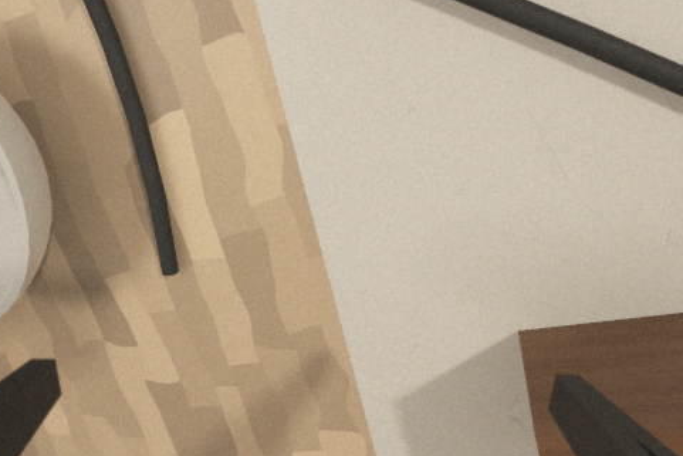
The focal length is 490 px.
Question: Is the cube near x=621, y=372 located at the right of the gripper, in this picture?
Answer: yep

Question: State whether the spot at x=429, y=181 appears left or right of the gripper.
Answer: My answer: right.

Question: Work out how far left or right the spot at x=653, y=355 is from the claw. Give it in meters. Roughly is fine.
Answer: 0.09 meters right, more or less.

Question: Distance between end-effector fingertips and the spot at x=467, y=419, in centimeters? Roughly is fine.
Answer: The gap is 11 centimeters.

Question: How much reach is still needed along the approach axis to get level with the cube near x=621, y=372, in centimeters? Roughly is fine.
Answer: The cube near x=621, y=372 is 4 centimeters ahead.

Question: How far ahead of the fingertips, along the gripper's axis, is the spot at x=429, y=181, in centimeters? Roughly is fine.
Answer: 7 centimeters more.

